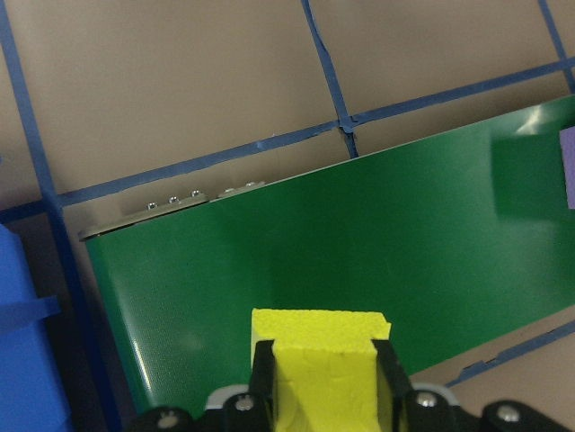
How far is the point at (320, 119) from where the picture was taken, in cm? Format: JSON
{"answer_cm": 35.8}
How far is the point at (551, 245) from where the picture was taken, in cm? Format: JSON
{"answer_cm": 30.3}
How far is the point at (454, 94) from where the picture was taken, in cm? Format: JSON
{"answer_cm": 38.2}
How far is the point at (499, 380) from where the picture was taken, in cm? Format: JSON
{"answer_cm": 35.8}
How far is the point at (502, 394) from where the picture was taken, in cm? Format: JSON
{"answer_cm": 35.7}
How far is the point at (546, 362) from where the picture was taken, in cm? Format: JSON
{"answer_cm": 36.9}
